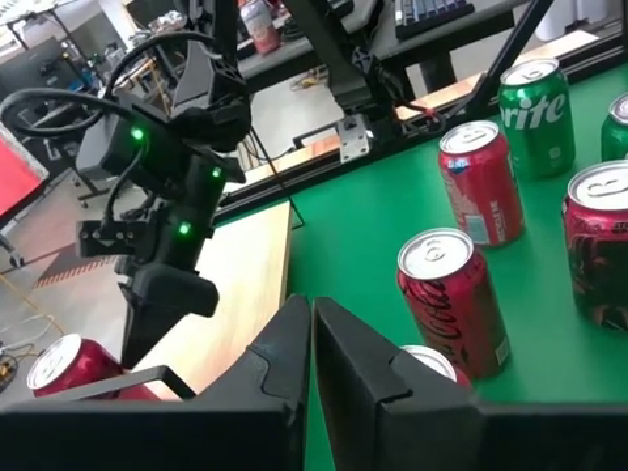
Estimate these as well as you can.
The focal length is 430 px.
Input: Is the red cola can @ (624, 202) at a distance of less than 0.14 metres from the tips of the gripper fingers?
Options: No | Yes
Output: No
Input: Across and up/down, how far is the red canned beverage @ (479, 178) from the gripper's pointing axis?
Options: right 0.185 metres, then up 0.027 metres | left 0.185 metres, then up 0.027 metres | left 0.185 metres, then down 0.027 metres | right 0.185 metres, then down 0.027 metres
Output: right 0.185 metres, then down 0.027 metres
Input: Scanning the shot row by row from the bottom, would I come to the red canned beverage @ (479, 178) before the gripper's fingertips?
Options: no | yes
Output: no
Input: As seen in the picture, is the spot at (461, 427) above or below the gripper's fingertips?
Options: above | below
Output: below
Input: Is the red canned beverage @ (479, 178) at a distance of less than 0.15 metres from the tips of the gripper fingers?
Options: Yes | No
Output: No
